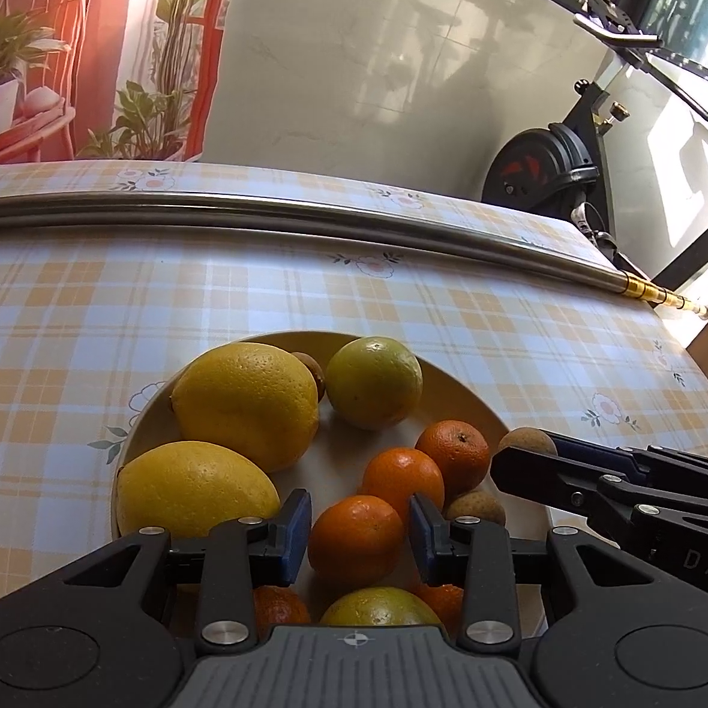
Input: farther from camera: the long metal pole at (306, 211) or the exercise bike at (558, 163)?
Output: Comparing the long metal pole at (306, 211) with the exercise bike at (558, 163), the object at greater depth is the exercise bike.
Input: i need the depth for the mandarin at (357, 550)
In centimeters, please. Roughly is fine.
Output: The distance from the camera to the mandarin at (357, 550) is 14 centimeters.
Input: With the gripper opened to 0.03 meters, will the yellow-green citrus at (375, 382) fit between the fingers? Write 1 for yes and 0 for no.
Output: 0
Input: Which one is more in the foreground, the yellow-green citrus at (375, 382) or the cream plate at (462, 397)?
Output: Between the cream plate at (462, 397) and the yellow-green citrus at (375, 382), the nearer to the camera turns out to be the yellow-green citrus.
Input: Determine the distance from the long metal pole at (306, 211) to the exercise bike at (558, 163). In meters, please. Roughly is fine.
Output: The distance of the long metal pole at (306, 211) from the exercise bike at (558, 163) is about 1.06 meters.
